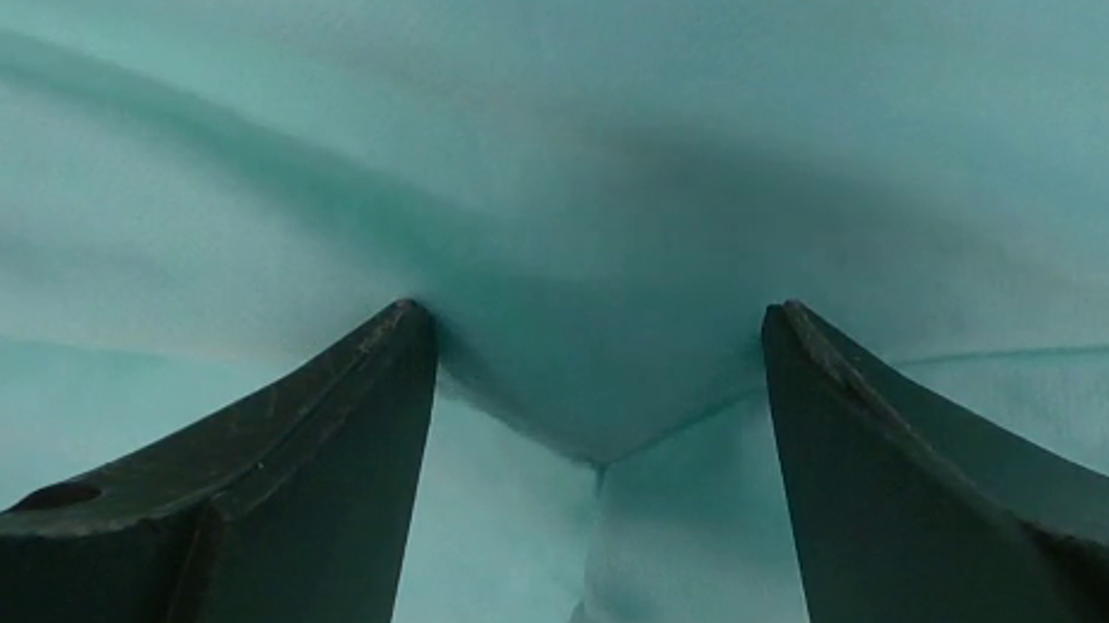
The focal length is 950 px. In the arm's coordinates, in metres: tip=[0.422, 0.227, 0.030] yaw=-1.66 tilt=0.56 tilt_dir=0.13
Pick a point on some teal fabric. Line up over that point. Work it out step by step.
Teal fabric: at (916, 8)
Spot straight below the gripper: (598, 311)
Offset right in the picture ≈ 0.046 m
Offset up in the picture ≈ 0.048 m
Picture right, in the arm's axes = (cos(yaw), sin(yaw)) = (cos(-1.66), sin(-1.66)) = (-0.089, -0.996)
Picture up, in the arm's axes = (-sin(yaw), cos(yaw)) = (0.996, -0.089)
Move = offset right · picture right + offset up · picture up = 0.046 · (-0.089, -0.996) + 0.048 · (0.996, -0.089) = (0.044, -0.050) m
Target = tip + move = (0.422, 0.227) + (0.044, -0.050) = (0.466, 0.177) m
Distance to move = √(0.044² + (-0.050)²) = 0.067 m
Lined up before moving (within 0.02 m)? 0.067 ≥ 0.02, so no
